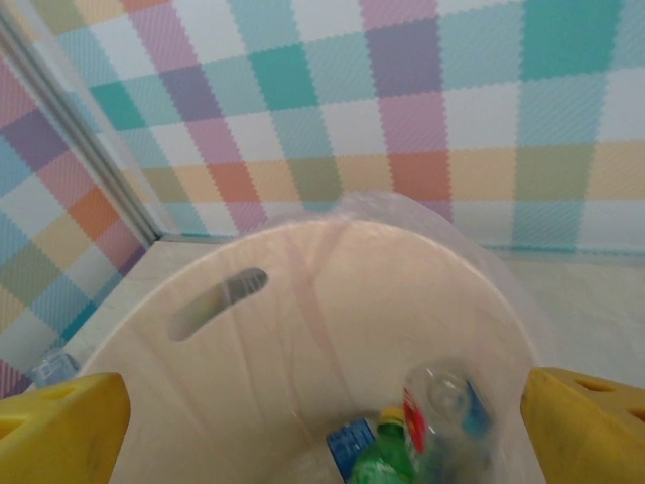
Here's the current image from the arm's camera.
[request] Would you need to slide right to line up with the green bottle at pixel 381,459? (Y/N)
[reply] Y
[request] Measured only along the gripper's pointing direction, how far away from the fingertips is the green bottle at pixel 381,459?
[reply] 0.154 metres
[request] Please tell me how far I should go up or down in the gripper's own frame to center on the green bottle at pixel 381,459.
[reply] 0.243 metres down
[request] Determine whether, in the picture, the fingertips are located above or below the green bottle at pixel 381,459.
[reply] above
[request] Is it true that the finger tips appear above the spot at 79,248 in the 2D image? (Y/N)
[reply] N
